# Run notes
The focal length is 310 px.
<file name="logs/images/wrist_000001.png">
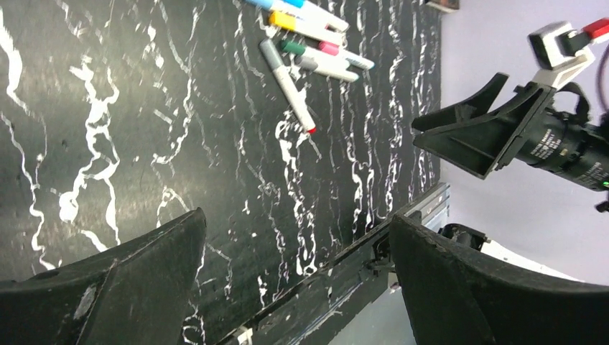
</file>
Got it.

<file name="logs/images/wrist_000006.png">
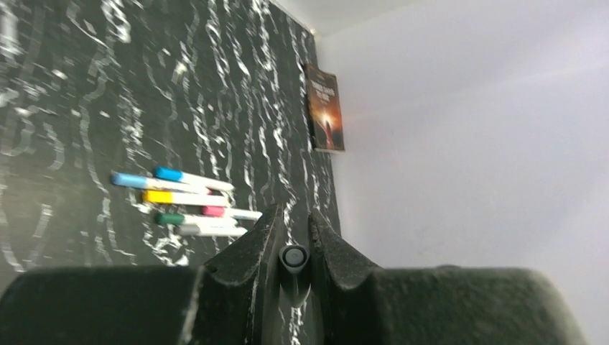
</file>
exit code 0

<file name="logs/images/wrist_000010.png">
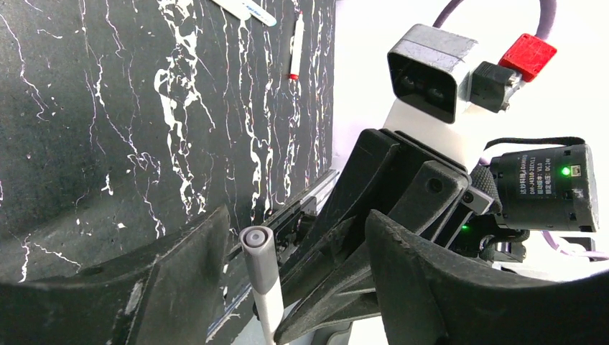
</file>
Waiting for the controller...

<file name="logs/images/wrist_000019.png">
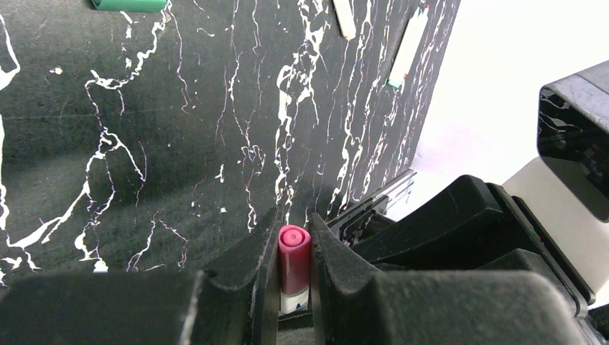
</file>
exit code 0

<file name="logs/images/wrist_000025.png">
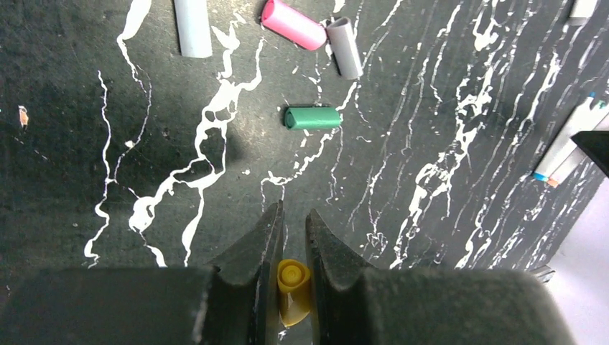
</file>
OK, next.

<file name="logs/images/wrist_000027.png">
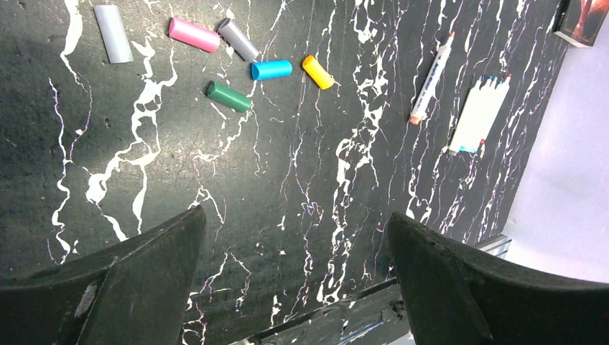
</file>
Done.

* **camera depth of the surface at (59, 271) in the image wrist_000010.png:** 201mm
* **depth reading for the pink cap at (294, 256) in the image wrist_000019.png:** 110mm
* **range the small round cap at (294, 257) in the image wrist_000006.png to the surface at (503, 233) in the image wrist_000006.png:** 713mm
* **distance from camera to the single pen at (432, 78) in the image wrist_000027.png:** 362mm
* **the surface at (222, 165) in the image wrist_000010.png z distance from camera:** 359mm
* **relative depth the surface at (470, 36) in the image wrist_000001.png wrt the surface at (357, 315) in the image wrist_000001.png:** 160mm
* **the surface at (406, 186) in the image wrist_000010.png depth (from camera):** 178mm
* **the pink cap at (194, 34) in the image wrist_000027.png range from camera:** 198mm
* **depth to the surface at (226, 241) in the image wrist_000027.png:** 274mm
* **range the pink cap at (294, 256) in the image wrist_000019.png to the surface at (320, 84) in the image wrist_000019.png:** 237mm
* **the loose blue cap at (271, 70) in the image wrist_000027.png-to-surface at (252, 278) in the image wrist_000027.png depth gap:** 70mm
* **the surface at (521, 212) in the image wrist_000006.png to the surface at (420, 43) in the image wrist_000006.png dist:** 443mm
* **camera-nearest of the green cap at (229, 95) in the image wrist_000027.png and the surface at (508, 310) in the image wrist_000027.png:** the surface at (508, 310) in the image wrist_000027.png
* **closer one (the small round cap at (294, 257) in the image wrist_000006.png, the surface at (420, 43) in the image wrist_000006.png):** the small round cap at (294, 257) in the image wrist_000006.png
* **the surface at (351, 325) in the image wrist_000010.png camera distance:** 830mm
